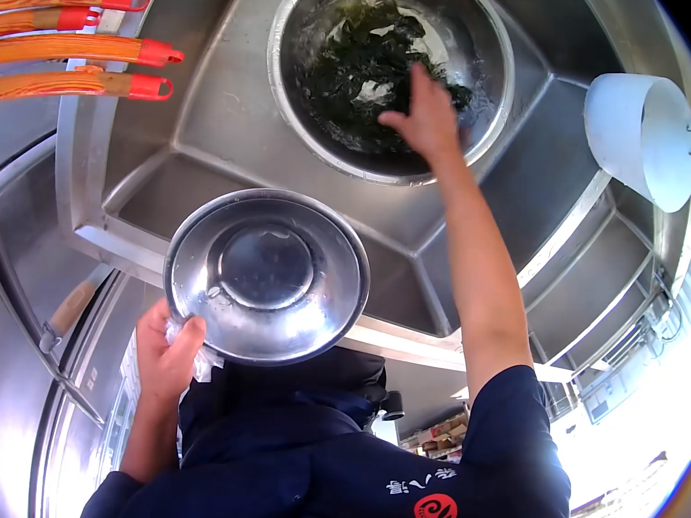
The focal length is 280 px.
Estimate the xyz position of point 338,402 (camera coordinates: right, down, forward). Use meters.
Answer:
(-0.007, 0.251, 0.446)

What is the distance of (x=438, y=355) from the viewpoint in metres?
0.502

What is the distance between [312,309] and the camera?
0.307 metres

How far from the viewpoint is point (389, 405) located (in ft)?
7.281

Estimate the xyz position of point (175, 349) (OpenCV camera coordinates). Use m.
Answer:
(-0.153, 0.085, 0.212)

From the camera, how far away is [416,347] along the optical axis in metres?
0.484

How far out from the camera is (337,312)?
280mm

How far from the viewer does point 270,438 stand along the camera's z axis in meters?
0.273

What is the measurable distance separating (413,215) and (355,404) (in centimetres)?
44.6

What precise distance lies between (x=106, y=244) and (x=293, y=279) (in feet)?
0.868

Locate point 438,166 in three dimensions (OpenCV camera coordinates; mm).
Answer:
(130, -125, 355)

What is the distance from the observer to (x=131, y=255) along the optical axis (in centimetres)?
28.6

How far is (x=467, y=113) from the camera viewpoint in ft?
1.390

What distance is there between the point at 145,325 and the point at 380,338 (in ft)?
1.172

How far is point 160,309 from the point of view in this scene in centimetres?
22.1
